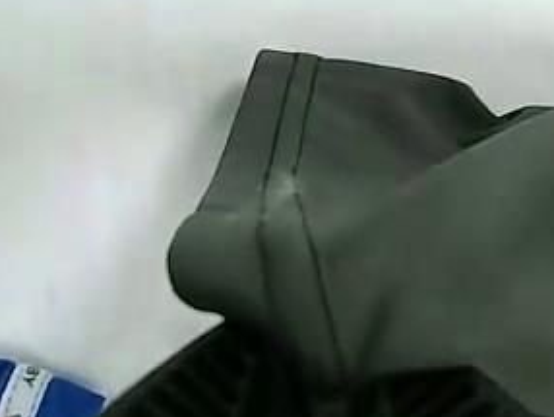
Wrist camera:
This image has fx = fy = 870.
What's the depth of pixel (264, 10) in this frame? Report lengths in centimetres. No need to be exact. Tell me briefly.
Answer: Along the camera's viewing axis, pixel (264, 10) is 28 centimetres out.
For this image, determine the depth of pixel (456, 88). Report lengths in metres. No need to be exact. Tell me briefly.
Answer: The distance between the lens and pixel (456, 88) is 0.26 metres.
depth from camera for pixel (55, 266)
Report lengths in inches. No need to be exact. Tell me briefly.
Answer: Pixel (55, 266) appears at a camera distance of 11 inches.
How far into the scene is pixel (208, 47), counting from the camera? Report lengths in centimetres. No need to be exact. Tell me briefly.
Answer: Measured from the camera, pixel (208, 47) is 28 centimetres away.
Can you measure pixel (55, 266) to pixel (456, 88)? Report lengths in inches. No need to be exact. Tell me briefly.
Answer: In the real scene, pixel (55, 266) and pixel (456, 88) are separated by 5 inches, point to point.
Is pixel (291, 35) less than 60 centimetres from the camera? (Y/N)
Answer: Y
